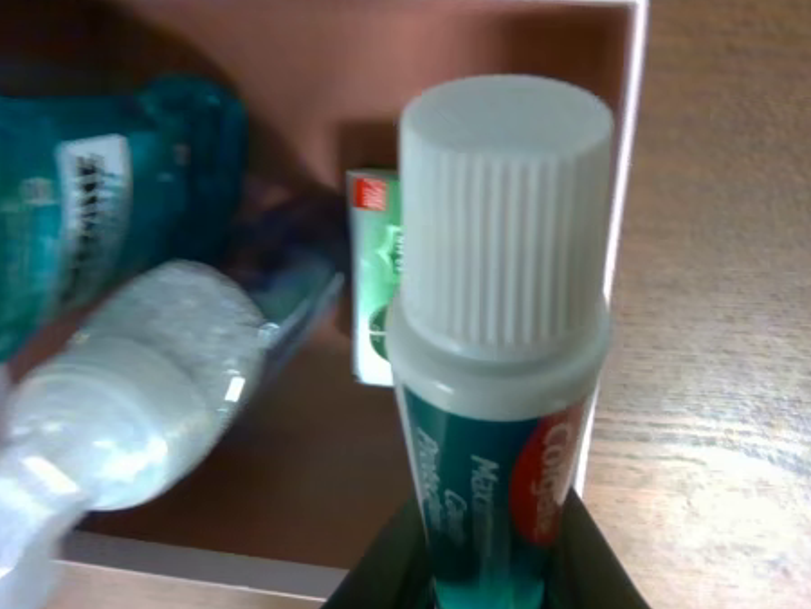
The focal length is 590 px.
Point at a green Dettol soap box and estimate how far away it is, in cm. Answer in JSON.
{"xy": [373, 184], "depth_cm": 21.1}
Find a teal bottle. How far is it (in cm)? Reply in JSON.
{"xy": [69, 190], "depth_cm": 14.9}
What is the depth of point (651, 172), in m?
0.23
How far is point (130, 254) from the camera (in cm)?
18.2
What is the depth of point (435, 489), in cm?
6.3
